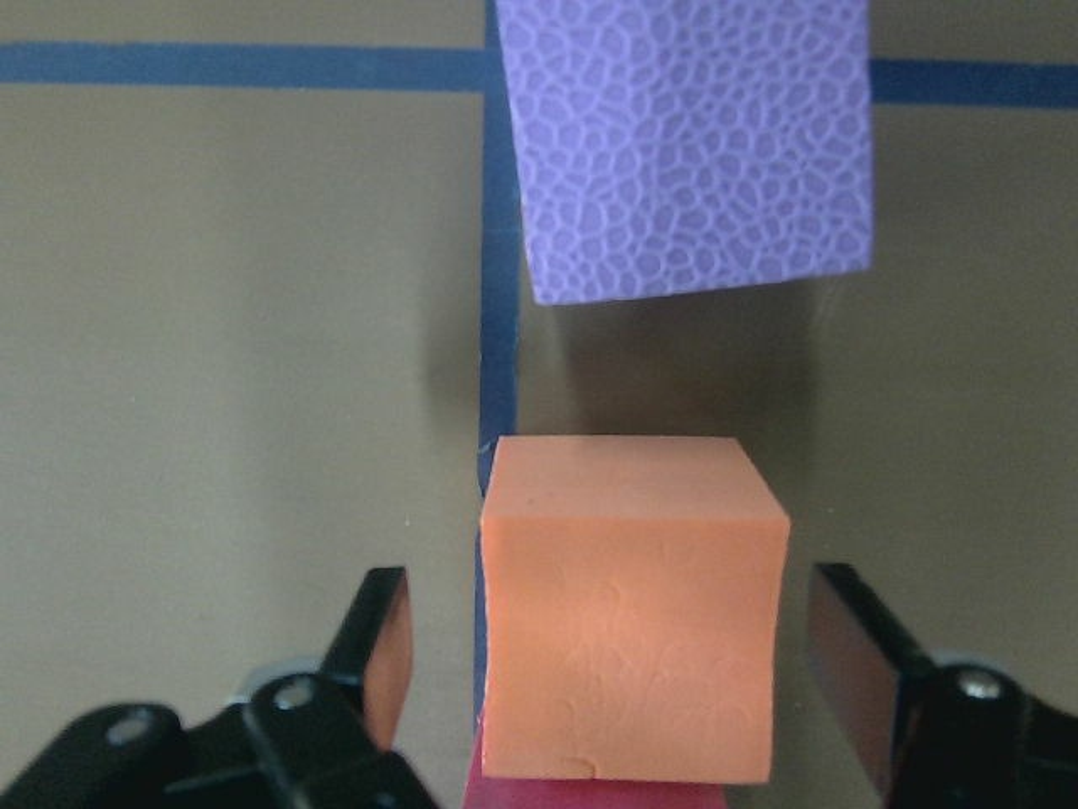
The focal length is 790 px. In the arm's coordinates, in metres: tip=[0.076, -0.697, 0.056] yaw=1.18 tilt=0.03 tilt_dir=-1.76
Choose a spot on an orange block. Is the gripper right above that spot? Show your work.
Orange block: pixel (634, 548)
Going straight down, the gripper lands at: (609, 593)
Offset right in the picture ≈ 0.005 m
Offset up in the picture ≈ 0.012 m
Picture right, in the arm's axes = (cos(yaw), sin(yaw)) = (cos(1.18), sin(1.18)) = (0.381, 0.925)
Picture up, in the arm's axes = (-sin(yaw), cos(yaw)) = (-0.925, 0.381)
Move = offset right × picture right + offset up × picture up = 0.005 × (0.381, 0.925) + 0.012 × (-0.925, 0.381) = (-0.009, 0.009) m
Goal = tip + move = (0.076, -0.697) + (-0.009, 0.009) = (0.067, -0.688) m
Distance to move = √((-0.009)² + 0.009²) = 0.013 m
Lined up (within 0.02 m)? 0.013 < 0.02, so yes
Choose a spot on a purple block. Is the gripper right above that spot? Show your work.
Purple block: pixel (691, 133)
Going straight down, the gripper lands at: (609, 593)
Offset right in the picture ≈ 0.013 m
Offset up in the picture ≈ 0.086 m
Picture right, in the arm's axes = (cos(yaw), sin(yaw)) = (cos(1.18), sin(1.18)) = (0.381, 0.925)
Picture up, in the arm's axes = (-sin(yaw), cos(yaw)) = (-0.925, 0.381)
Move = offset right × picture right + offset up × picture up = 0.013 × (0.381, 0.925) + 0.086 × (-0.925, 0.381) = (-0.075, 0.045) m
Goal = tip + move = (0.076, -0.697) + (-0.075, 0.045) = (0.001, -0.652) m
Distance to move = √((-0.075)² + 0.045²) = 0.087 m
Lined up (within 0.02 m)? 0.087 ≥ 0.02, so no
